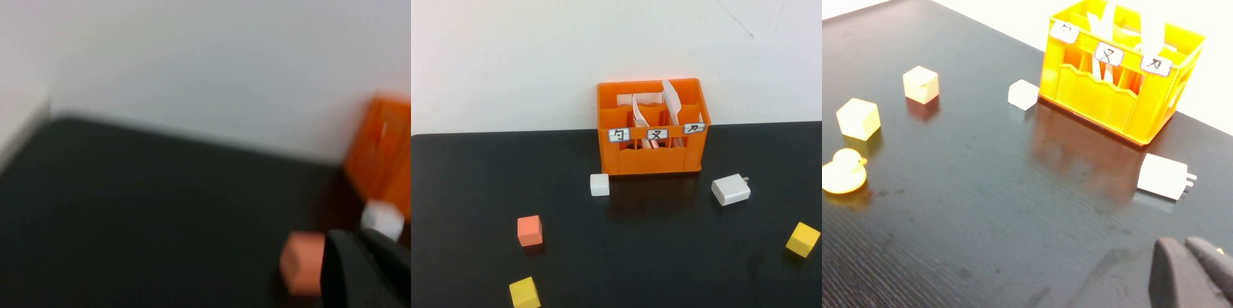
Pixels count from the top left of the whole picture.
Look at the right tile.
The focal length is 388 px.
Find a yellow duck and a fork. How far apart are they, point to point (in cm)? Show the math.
Yellow duck: at (844, 171), depth ≈ 42.9 cm
Fork: at (1103, 19), depth ≈ 55.9 cm
Difference across the image ≈ 37.5 cm
Depth difference = 55.9 − 42.9 = 13.0 cm
Straight-line distance = √(difference across the image² + depth difference²) = √(37.5² + 13.0²) = 39.7 cm
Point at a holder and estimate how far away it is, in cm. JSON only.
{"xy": [1104, 96], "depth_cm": 56.0}
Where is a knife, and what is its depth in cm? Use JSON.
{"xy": [1153, 25], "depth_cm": 50.8}
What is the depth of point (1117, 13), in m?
0.62
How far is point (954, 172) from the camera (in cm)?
48.7
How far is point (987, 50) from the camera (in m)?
0.72
